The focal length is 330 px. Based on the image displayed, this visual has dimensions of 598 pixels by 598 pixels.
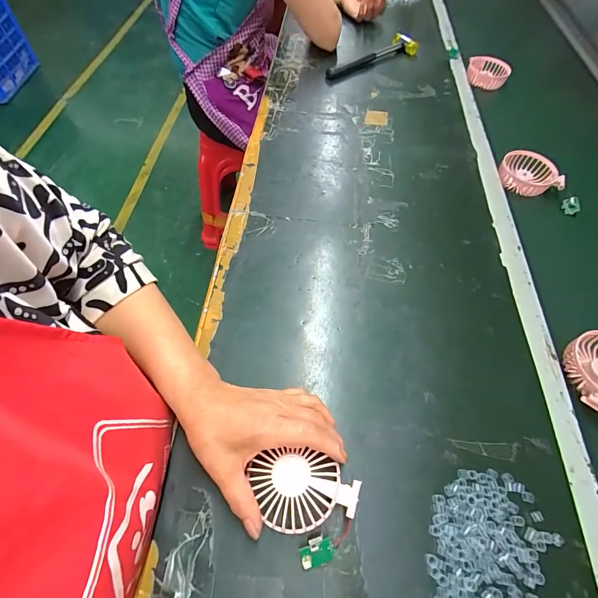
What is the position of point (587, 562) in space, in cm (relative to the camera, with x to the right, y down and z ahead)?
(25.5, 23.2, 29.1)

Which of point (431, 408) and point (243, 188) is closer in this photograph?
point (431, 408)

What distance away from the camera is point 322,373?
37.9cm

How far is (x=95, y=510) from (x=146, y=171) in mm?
1583

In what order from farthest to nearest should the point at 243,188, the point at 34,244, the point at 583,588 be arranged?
the point at 243,188
the point at 583,588
the point at 34,244

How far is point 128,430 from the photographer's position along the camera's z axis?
10.35 inches

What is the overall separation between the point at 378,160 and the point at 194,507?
1.815ft

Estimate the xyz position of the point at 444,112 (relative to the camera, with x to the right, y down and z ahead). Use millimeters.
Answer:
(281, -362, 639)

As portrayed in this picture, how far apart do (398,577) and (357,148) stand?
58.0 cm

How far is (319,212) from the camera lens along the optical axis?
1.645ft

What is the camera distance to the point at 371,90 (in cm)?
66.6

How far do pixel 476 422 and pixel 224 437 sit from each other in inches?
10.36

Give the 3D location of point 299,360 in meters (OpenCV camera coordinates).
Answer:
(0.001, 0.072, 0.386)

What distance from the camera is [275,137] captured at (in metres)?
0.587

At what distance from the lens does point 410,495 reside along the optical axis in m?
0.319

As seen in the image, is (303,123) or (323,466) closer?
(323,466)

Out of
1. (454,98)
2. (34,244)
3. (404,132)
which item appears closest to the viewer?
(34,244)

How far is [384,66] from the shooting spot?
0.703 m

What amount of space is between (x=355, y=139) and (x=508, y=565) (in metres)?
0.603

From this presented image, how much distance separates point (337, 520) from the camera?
12.10 inches

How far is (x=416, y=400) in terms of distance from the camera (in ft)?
1.191

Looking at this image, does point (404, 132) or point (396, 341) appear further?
point (404, 132)

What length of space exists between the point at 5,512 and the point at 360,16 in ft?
3.454
